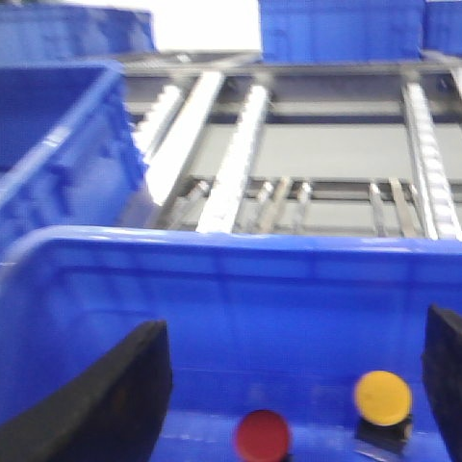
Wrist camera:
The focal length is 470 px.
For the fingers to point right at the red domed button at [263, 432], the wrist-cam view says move down.
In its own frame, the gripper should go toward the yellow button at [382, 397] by 0.063 m to the right and 0.162 m down.
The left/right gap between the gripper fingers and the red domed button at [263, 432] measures 0.020 m to the left.
